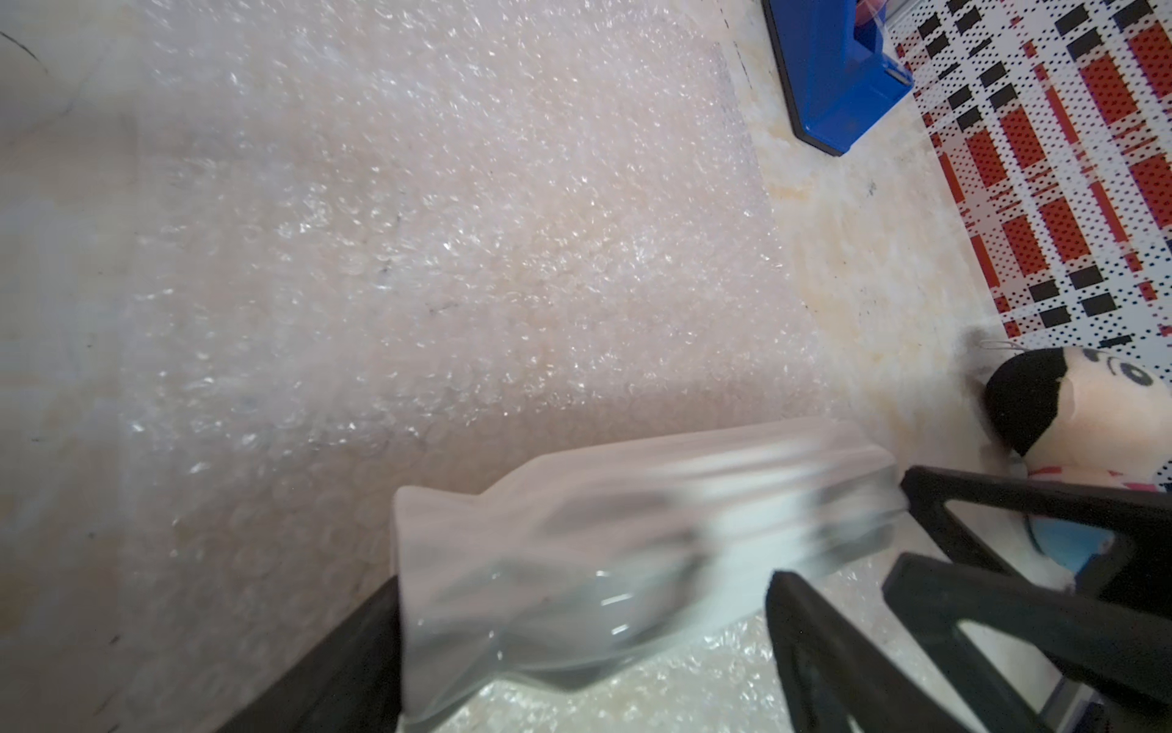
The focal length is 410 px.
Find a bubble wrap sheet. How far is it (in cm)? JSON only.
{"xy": [458, 270], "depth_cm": 16.1}
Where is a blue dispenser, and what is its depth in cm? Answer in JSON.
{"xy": [844, 82], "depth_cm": 30.3}
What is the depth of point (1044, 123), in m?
0.481
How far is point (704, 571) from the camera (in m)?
0.120
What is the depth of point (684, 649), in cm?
16.7
